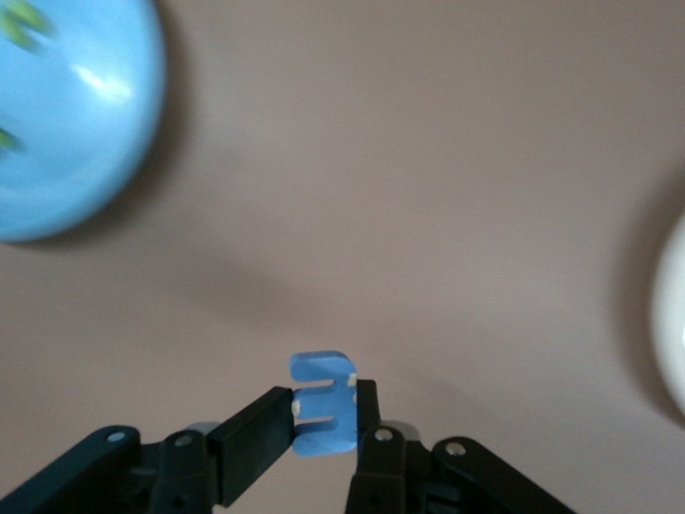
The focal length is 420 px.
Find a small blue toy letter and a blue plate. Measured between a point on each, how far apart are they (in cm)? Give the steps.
Small blue toy letter: pixel (332, 436), depth ~ 15.0 cm
Blue plate: pixel (81, 90), depth ~ 25.5 cm
Offset in the image plane ~ 23.2 cm
Depth offset = 25.5 - 15.0 = 10.5 cm
Total distance = sqrt(offset in the image plane**2 + depth offset**2) = sqrt(23.2**2 + 10.5**2) = 25.5 cm
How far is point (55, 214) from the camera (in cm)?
23.8
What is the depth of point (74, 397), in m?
0.272
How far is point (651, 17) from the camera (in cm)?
24.3
